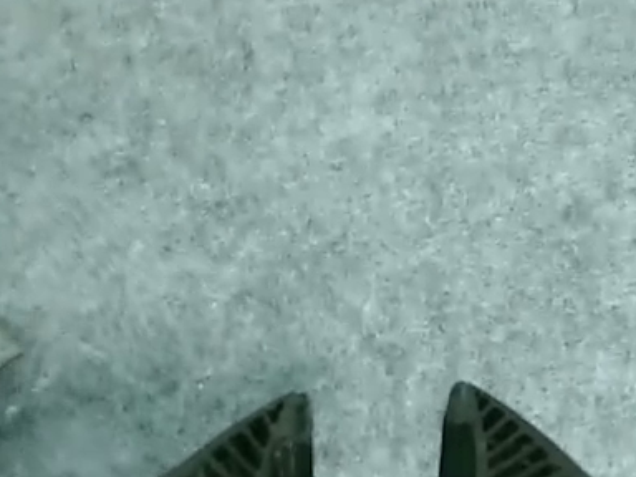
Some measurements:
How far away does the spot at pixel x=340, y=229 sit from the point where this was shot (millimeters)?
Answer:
177 mm.
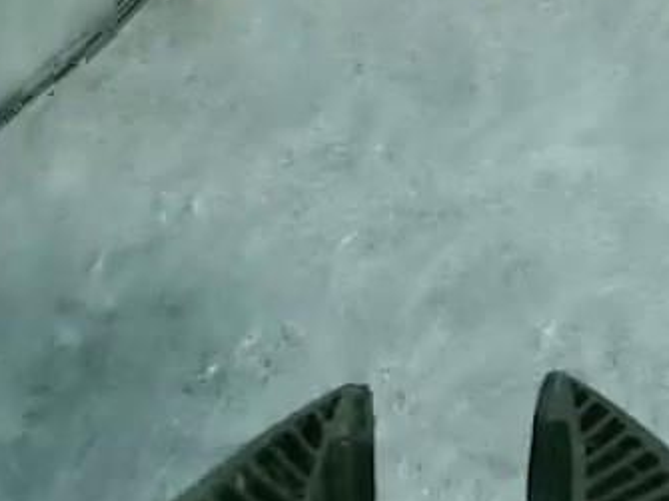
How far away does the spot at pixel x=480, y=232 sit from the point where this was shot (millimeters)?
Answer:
222 mm.
